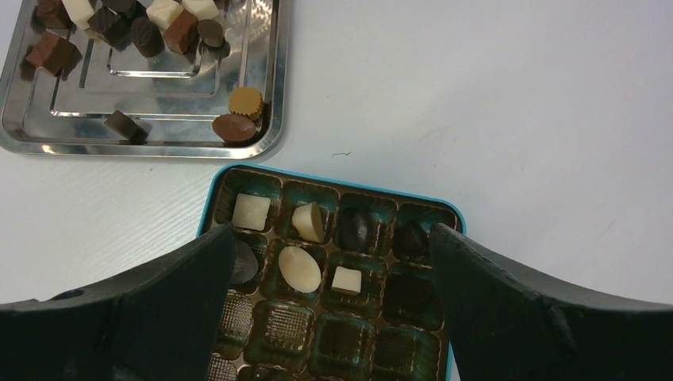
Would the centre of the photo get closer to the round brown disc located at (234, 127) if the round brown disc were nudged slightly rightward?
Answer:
Yes.
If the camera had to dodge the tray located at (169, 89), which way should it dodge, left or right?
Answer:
Right.
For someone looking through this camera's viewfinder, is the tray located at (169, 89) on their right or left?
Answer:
Left.
